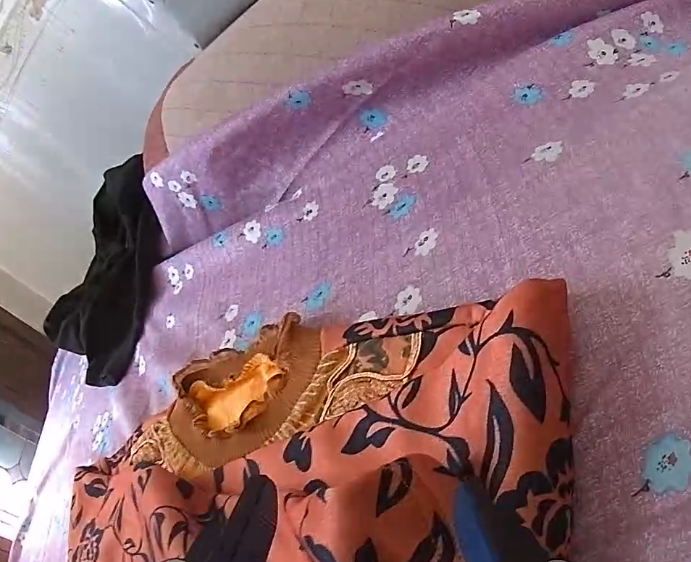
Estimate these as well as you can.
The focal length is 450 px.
(1) For this photo, is the spot at pixel (33, 262) or the spot at pixel (131, 513) closer to the camera?
Solution: The spot at pixel (131, 513).
(2) Which one is farther, camera-wise: the spot at pixel (636, 515) or the spot at pixel (355, 243)?
Solution: The spot at pixel (355, 243).
(3) Say whether the spot at pixel (133, 538) sits closer to the lens than the spot at pixel (85, 43) does. Return a boolean.
Solution: True
